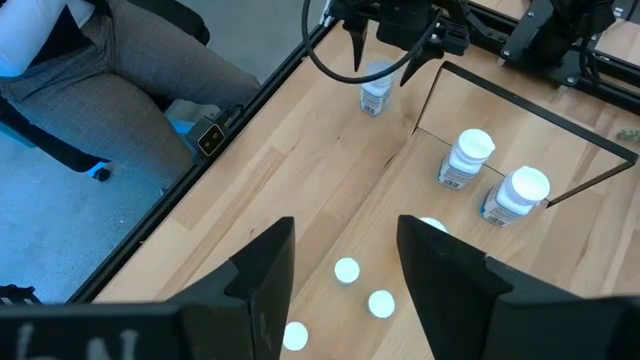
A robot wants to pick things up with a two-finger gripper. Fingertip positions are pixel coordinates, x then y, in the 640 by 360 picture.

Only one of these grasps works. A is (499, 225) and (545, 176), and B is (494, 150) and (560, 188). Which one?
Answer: A

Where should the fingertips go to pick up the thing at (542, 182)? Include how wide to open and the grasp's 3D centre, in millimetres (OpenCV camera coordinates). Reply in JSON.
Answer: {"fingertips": [[489, 181], [541, 208]], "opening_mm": 61, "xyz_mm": [226, 17, 368]}

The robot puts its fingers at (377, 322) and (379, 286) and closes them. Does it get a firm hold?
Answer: Yes

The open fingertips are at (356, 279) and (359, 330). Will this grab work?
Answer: No

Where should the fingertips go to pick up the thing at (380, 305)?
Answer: [[373, 283], [384, 327]]

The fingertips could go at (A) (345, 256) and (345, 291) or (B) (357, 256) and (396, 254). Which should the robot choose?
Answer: A

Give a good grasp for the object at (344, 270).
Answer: [[326, 273], [366, 273]]

